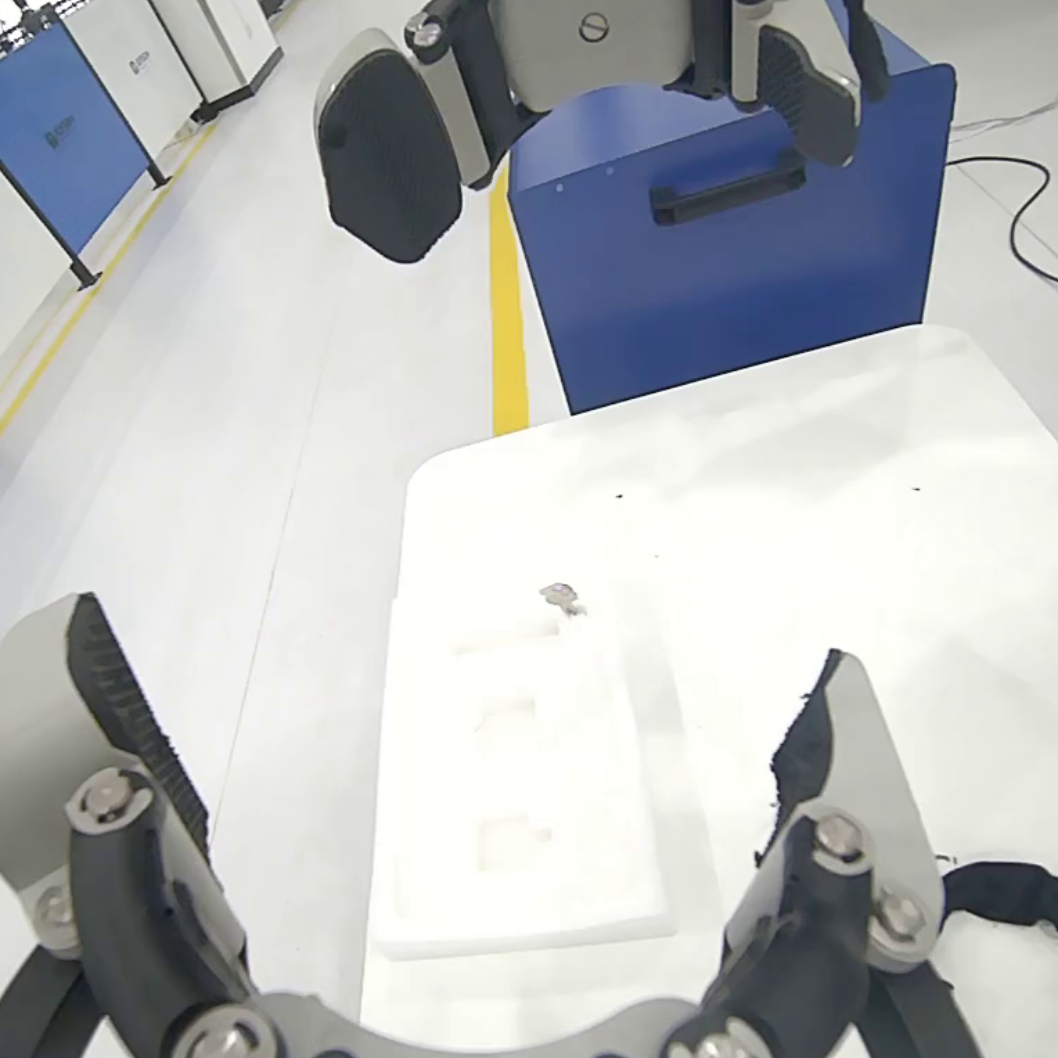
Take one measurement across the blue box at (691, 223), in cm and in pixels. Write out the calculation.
Physical size ≈ 40.2 cm
Opposite edges: (530, 267), (944, 155)
Size in the image = sqrt((944 - 530)^2 + (267 - 155)^2) = 429 px
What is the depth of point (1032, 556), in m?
0.48
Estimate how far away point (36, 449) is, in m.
2.72
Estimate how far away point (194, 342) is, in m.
2.76
